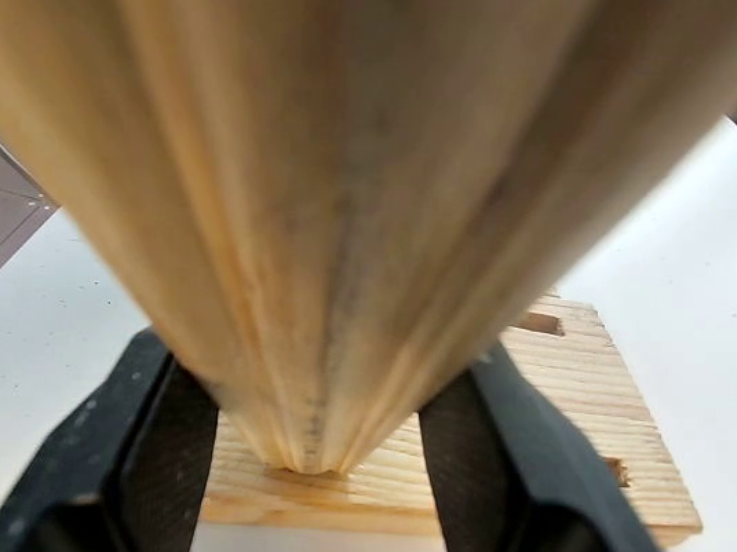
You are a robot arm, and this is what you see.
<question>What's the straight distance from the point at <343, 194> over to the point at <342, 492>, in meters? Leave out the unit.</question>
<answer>0.103</answer>
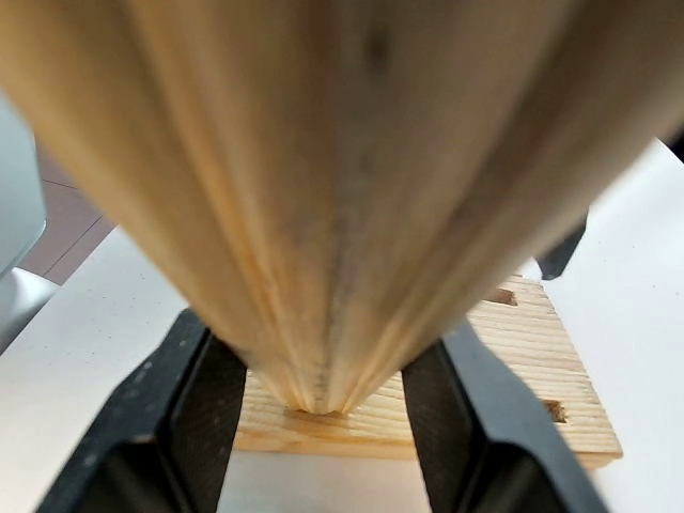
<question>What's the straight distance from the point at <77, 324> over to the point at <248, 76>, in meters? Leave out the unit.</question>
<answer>0.220</answer>
